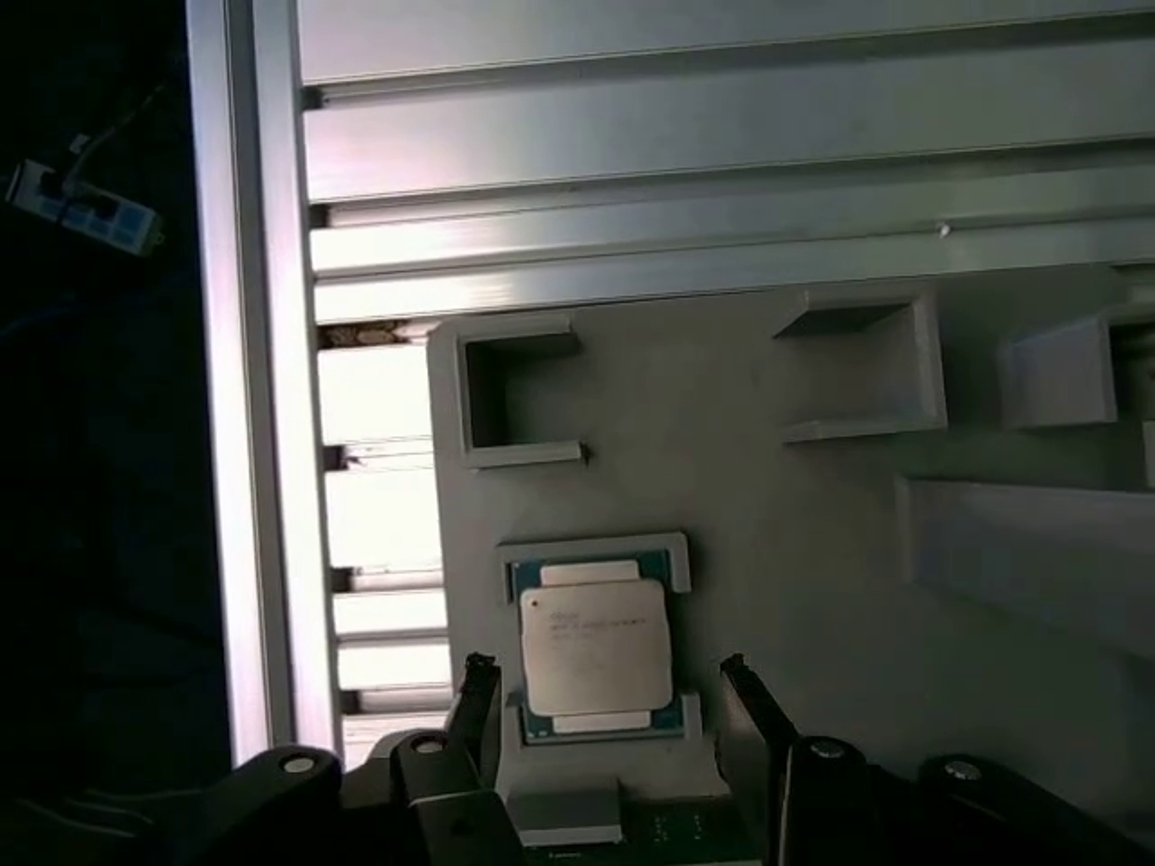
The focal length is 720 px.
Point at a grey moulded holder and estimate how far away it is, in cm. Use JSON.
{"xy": [868, 350], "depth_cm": 21.6}
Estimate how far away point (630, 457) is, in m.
0.223
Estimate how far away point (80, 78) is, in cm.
109.7
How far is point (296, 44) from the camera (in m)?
0.236
